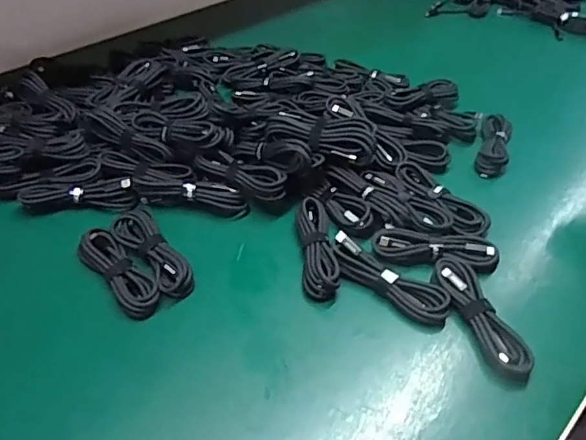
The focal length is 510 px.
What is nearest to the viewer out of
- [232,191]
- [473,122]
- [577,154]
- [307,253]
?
[307,253]

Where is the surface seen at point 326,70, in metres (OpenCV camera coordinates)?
(0.047, -0.206, 0.704)

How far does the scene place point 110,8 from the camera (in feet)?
3.887

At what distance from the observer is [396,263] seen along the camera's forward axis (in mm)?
457

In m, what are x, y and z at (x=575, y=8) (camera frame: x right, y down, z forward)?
(0.493, -0.370, 0.890)

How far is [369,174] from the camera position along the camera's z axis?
0.532 m

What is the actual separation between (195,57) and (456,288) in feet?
1.686

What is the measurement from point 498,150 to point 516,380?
28.8 centimetres

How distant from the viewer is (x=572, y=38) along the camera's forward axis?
0.848 m

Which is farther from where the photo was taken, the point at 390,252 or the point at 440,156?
the point at 440,156

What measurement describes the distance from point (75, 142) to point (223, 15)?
571 mm

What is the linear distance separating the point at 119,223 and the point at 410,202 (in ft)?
0.928

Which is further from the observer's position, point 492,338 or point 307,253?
point 307,253

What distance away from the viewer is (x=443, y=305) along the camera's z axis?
1.369 feet

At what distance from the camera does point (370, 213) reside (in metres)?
0.484

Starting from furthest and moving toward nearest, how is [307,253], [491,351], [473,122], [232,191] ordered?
[473,122] > [232,191] > [307,253] > [491,351]

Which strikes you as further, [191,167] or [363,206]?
[191,167]

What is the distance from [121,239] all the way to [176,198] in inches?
2.87

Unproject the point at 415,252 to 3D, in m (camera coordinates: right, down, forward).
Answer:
(0.110, 0.029, 0.457)

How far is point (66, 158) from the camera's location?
0.541 metres

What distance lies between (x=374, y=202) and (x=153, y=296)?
22.1 centimetres

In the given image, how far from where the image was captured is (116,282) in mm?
436

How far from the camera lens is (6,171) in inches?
20.60
